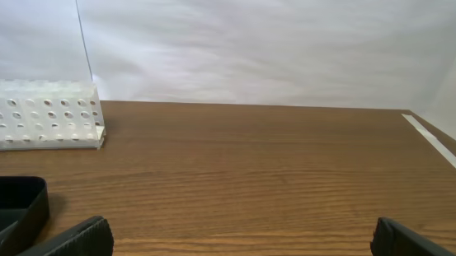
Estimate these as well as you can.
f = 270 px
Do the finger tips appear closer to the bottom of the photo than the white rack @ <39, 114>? yes
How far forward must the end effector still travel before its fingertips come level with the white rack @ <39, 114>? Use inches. 10.9
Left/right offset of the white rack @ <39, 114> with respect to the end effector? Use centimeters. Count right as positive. -32.2
